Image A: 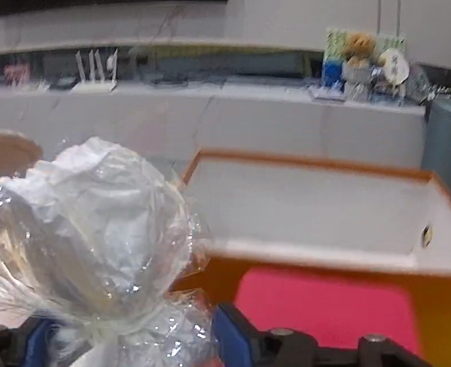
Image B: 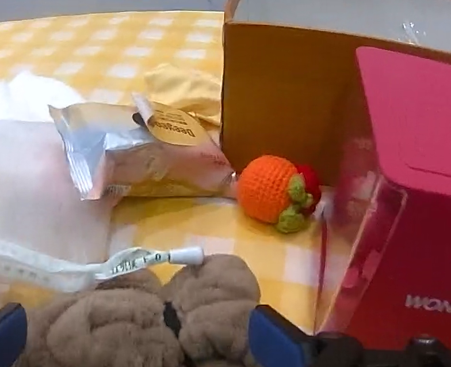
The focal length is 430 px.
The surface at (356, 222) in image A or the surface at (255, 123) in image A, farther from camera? The surface at (255, 123) in image A
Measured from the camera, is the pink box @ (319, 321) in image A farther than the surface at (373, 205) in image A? No
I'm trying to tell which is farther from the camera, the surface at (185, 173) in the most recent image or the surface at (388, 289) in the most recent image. The surface at (185, 173) in the most recent image
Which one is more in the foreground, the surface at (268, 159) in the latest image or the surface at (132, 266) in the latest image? The surface at (132, 266) in the latest image
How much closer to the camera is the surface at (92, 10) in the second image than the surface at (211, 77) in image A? 0.3 metres
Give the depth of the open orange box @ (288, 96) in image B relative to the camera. Around 0.3 metres
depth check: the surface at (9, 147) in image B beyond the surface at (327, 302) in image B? Yes
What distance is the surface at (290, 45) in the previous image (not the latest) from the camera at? Around 1.9 metres
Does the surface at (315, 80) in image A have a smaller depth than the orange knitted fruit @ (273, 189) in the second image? No
